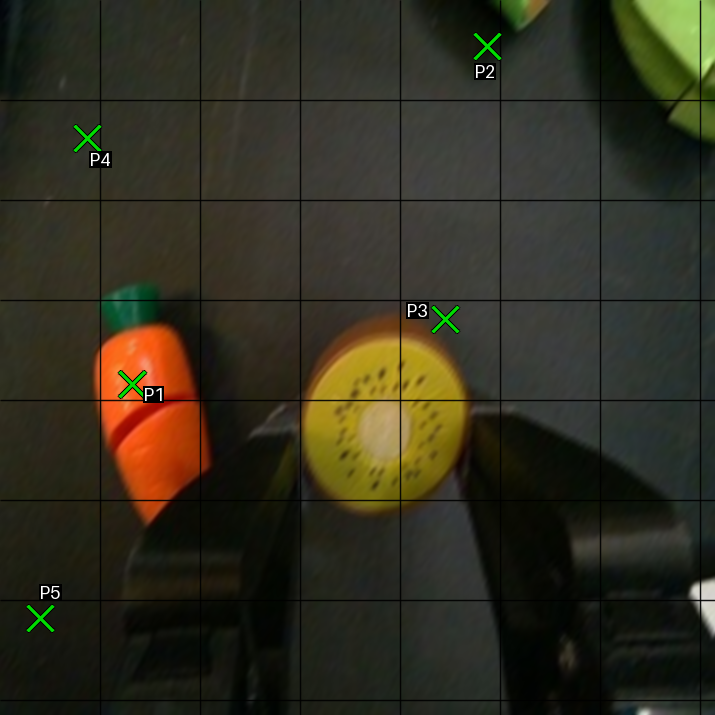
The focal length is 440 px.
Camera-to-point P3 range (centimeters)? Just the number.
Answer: 17.7
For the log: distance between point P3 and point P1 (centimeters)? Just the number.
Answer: 11.5
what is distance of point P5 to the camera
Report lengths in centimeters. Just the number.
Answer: 17.8
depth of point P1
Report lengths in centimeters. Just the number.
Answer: 14.2
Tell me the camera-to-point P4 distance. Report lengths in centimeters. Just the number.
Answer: 17.4
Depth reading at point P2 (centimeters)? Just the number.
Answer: 17.6
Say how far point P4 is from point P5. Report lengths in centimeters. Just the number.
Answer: 14.8
